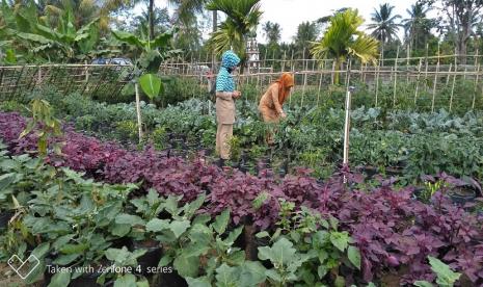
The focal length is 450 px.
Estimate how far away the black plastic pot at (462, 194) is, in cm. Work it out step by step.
Edges: (449, 195), (478, 195)
Physical size ≈ 29.6 cm
Apparent size = 478 − 449 = 29 px
Depth = focal length × physical size ÷ apparent size = 450 × 29.6 ÷ 29 = 459.3 cm
